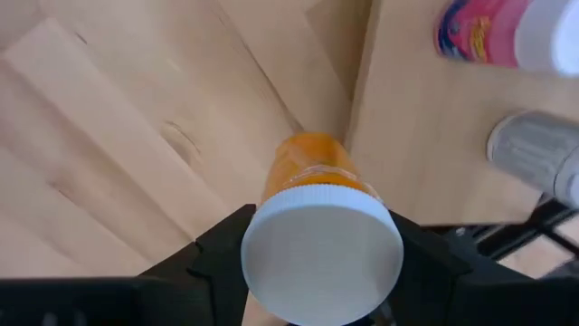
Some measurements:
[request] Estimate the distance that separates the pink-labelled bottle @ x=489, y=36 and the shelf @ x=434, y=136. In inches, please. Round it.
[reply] 3
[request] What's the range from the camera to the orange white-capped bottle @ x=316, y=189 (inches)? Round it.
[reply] 3
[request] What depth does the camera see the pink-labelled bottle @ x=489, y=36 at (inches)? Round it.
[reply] 6
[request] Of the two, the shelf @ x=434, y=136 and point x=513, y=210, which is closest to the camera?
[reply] shelf @ x=434, y=136
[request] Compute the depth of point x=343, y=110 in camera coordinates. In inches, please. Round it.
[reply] 10
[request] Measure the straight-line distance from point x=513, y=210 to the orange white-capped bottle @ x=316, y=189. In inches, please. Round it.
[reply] 11
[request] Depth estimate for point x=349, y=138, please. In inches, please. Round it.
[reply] 8
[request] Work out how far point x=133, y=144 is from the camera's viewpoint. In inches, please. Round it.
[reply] 9
